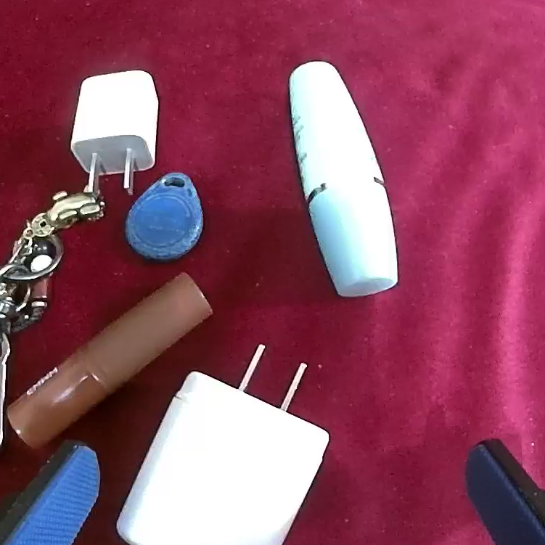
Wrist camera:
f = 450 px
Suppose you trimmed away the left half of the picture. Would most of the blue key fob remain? no
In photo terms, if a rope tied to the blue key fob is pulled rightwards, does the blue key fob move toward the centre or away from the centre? toward the centre
